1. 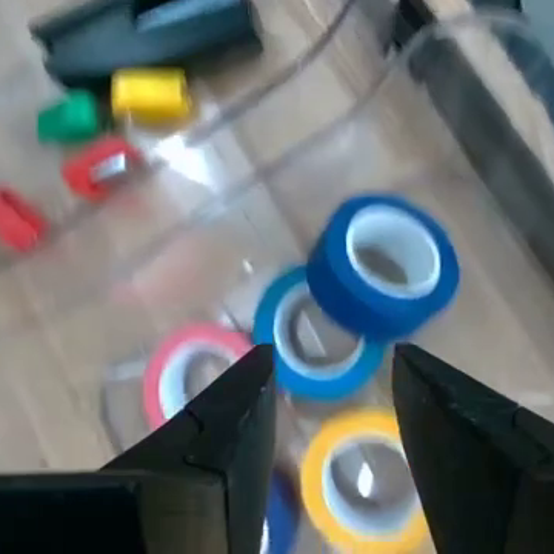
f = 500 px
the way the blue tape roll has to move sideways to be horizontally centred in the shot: left.
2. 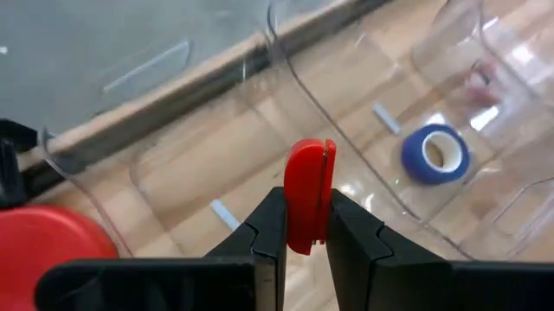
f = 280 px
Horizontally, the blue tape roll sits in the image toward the right.
